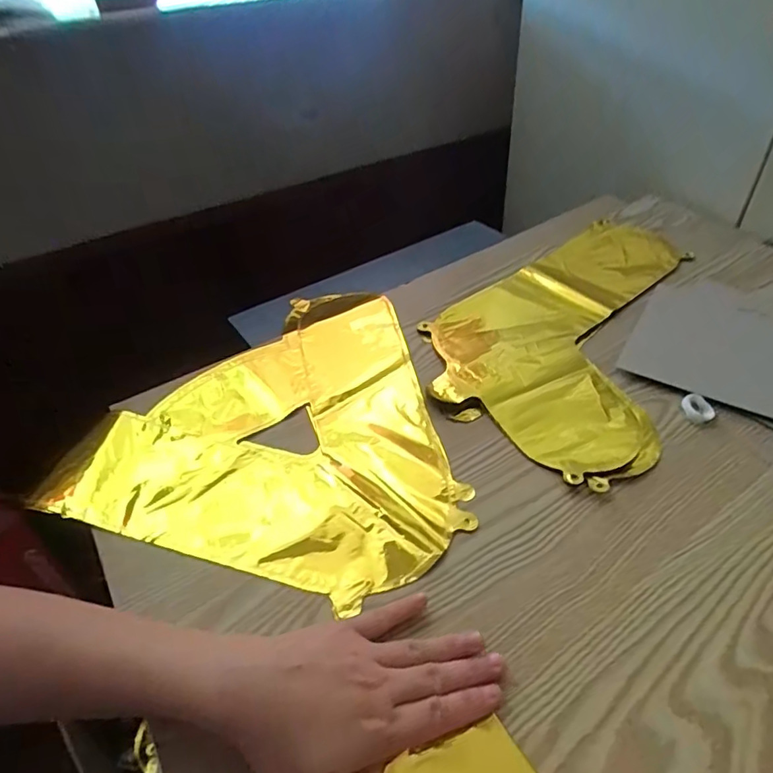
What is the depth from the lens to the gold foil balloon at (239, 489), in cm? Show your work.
Opposite edges: (28, 507), (404, 345)
Real size parallel to the image plane ≈ 38.0 cm
Apparent size = √((404 − 28)² + (507 − 345)²) = 409 px
Focal length ≈ 520 px
Depth = focal length × real size ÷ apparent size = 520 × 38.0 ÷ 409 = 48.3 cm
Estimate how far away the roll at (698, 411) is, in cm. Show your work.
Opposite edges: (684, 395), (709, 421)
Real size parallel to the image plane ≈ 3.1 cm
Apparent size = √((709 − 684)² + (421 − 395)²) = 36 px
Depth = focal length × real size ÷ apparent size = 520 × 3.1 ÷ 36 = 44.8 cm
